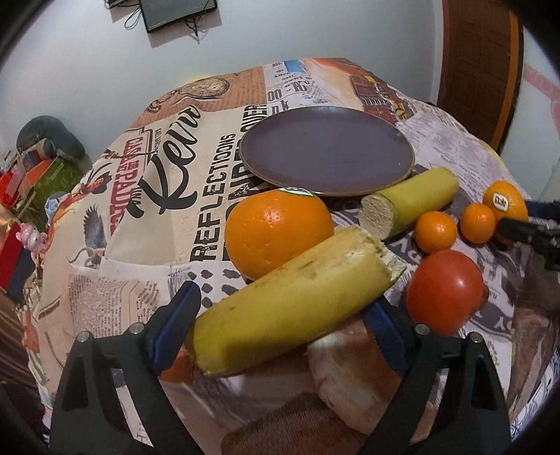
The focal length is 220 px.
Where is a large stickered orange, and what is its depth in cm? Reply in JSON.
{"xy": [271, 226], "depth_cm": 10.7}
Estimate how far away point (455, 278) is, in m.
0.078
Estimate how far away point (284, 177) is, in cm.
18.9
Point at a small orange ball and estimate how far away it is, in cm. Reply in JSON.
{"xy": [436, 228], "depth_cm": 11.8}
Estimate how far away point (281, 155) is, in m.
0.223
